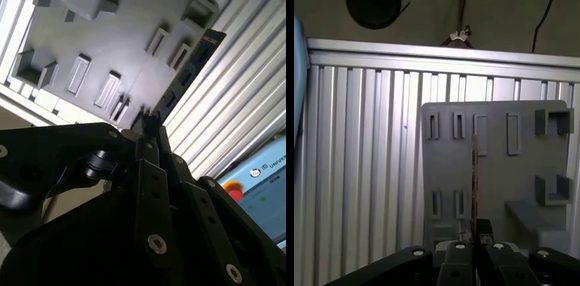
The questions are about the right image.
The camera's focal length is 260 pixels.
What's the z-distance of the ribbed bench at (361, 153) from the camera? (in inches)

Roughly 14.7in.

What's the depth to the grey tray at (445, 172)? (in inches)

Looks like 14.2in.

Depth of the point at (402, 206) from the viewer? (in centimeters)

It's roughly 37.5cm from the lens.

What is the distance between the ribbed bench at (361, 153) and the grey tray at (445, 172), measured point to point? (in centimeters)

It's about 12.4cm.

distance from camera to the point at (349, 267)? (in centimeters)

37.9cm, roughly.

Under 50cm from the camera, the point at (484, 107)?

Yes

